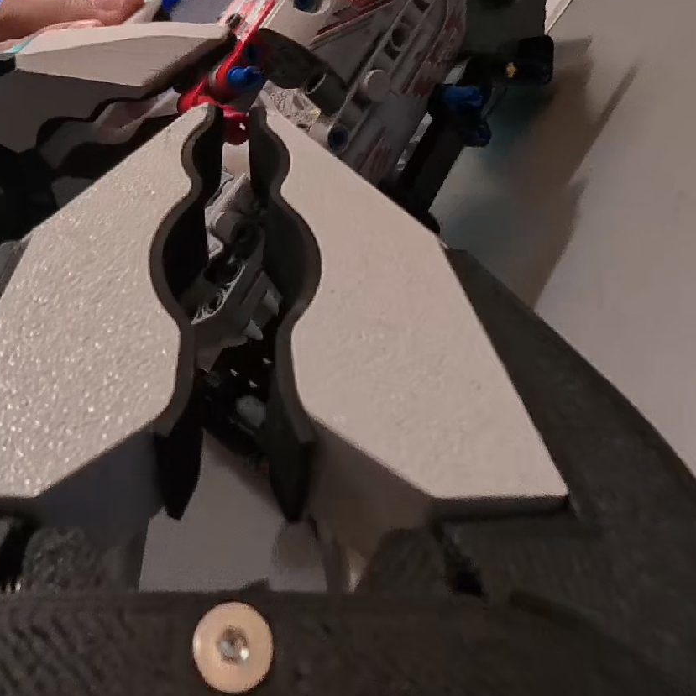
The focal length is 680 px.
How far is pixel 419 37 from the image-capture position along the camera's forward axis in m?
0.159

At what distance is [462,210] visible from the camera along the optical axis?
216 millimetres

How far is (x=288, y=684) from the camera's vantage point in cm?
5.6

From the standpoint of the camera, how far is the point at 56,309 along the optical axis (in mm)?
80

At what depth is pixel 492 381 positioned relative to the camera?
82 millimetres
